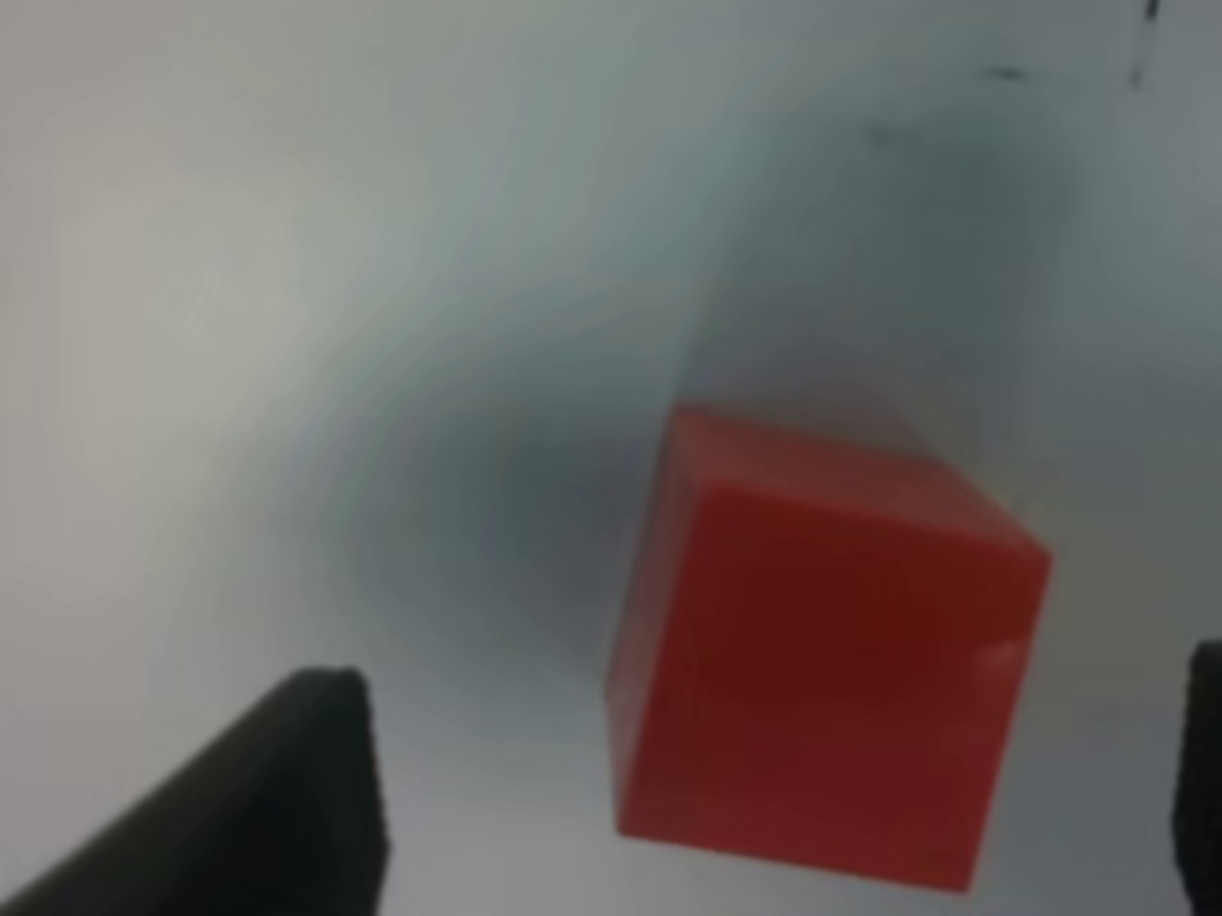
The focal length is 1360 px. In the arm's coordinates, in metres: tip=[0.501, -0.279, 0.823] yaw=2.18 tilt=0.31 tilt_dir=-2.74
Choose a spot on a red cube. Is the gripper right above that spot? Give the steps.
Red cube: pixel (827, 682)
Spot straight below the gripper: (722, 649)
Offset right in the picture ≈ 0.011 m
Offset up in the picture ≈ -0.004 m
Picture right, in the arm's axes = (cos(yaw), sin(yaw)) = (cos(2.18), sin(2.18)) = (-0.572, 0.820)
Picture up, in the arm's axes = (-sin(yaw), cos(yaw)) = (-0.820, -0.572)
Move = offset right × picture right + offset up × picture up = 0.011 × (-0.572, 0.820) + (-0.004) × (-0.820, -0.572) = (-0.003, 0.011) m
Goal = tip + move = (0.501, -0.279) + (-0.003, 0.011) = (0.498, -0.268) m
Distance to move = √((-0.003)² + 0.011²) = 0.011 m
Lined up (within 0.02 m)? 0.011 < 0.02, so yes
